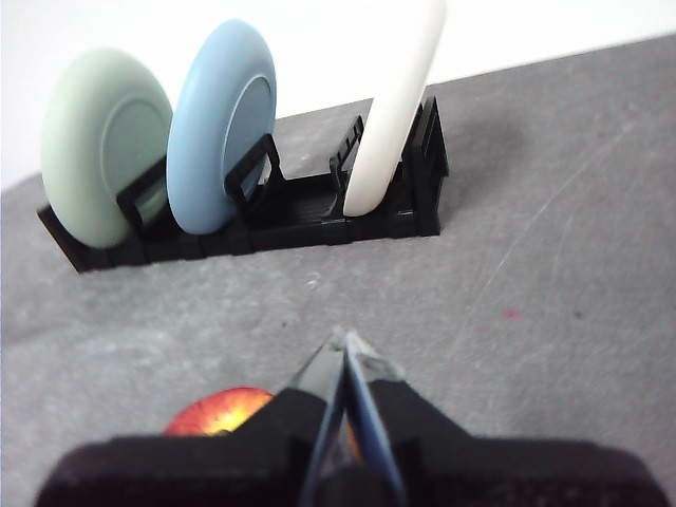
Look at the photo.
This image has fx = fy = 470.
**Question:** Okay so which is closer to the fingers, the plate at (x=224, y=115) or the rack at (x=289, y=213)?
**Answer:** The plate.

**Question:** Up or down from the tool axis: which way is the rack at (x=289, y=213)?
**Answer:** Down.

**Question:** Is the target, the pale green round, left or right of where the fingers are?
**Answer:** Left.

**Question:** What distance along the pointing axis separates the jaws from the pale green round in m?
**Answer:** 0.331 meters.

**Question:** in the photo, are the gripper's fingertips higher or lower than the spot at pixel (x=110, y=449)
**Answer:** Higher.

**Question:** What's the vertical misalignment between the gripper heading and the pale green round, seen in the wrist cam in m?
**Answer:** 0.035 meters up.

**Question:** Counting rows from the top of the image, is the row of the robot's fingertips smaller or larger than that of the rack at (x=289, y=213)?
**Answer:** Larger.

